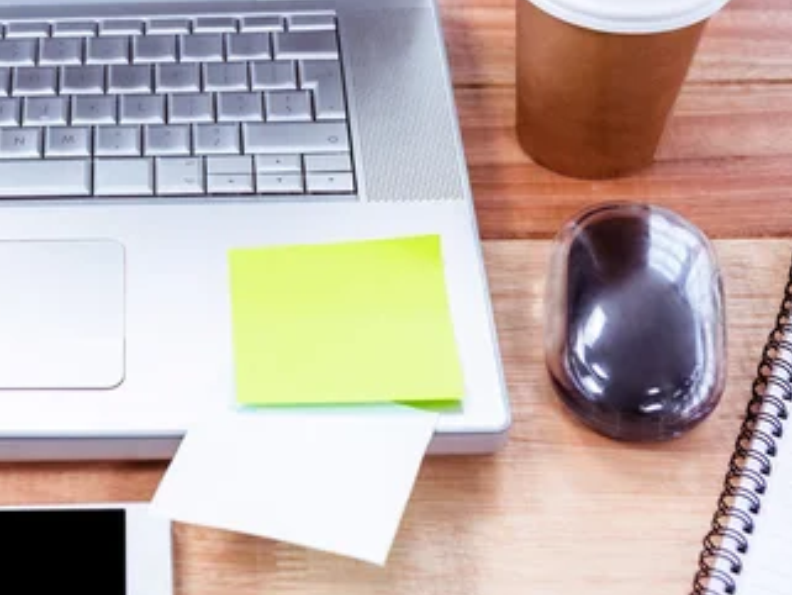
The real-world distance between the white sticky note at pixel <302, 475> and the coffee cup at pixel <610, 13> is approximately 8in.
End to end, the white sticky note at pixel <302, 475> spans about 3in.
